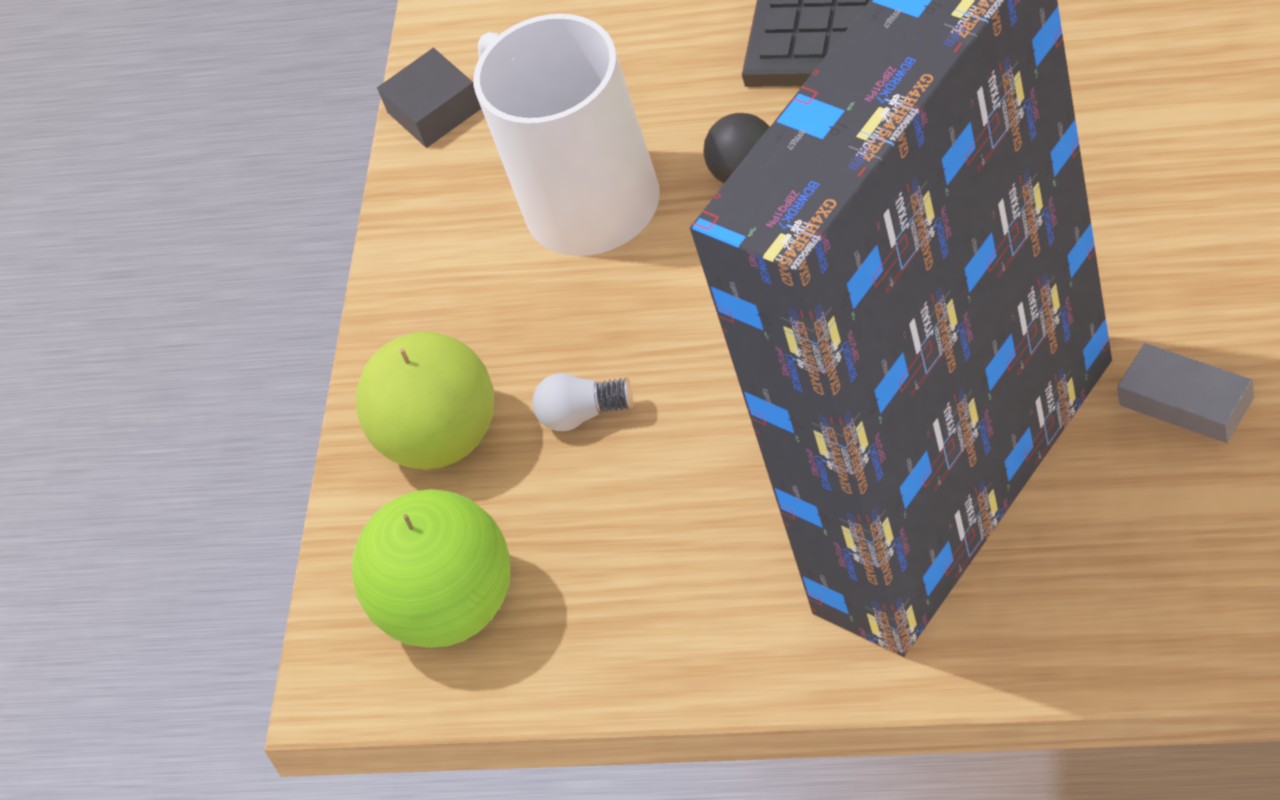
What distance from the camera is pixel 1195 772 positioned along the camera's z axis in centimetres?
217.4

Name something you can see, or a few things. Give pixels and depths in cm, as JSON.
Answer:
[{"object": "mug", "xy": [575, 152], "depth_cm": 152.5}]

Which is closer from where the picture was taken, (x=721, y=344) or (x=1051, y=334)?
(x=1051, y=334)

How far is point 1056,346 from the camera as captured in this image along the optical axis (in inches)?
55.43

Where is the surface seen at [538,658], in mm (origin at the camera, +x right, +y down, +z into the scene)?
(-49, 125, 1441)

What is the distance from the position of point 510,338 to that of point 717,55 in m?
0.213

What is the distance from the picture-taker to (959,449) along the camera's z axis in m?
1.360

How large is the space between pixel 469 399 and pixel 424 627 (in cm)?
13.0

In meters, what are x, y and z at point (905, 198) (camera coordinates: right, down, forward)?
(0.109, -0.083, 1.223)

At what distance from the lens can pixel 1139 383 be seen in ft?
4.729

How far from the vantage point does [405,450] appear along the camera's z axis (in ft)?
4.880

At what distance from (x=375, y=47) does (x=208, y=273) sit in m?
0.288

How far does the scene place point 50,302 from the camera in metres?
2.705

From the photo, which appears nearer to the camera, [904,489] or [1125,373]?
[904,489]

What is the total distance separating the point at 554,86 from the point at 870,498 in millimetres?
383

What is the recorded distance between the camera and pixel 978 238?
129.4 centimetres

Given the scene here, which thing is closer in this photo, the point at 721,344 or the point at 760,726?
the point at 760,726

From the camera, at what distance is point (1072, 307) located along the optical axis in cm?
140.7
